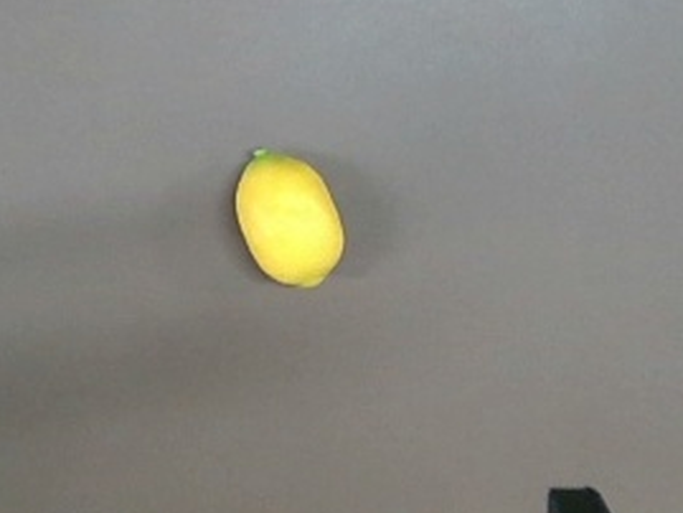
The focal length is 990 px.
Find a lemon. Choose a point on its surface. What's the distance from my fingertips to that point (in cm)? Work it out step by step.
Where the fingertips would meet: pixel (261, 504), depth ~ 16.4 cm
Lemon: pixel (288, 217), depth ~ 59.4 cm
Ahead = object depth - fingertip depth = 59.4 - 16.4 = 43.0 cm
Right of the fingertips ~ -1.2 cm
Down from the fingertips ~ -1.7 cm
Straight-line distance = sqrt(ahead**2 + right**2 + down**2) = sqrt(43.0**2 + (-1.2)**2 + (-1.7)**2) = 43.1 cm
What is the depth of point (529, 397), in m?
0.67
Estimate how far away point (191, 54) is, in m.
0.64
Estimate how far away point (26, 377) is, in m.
0.67
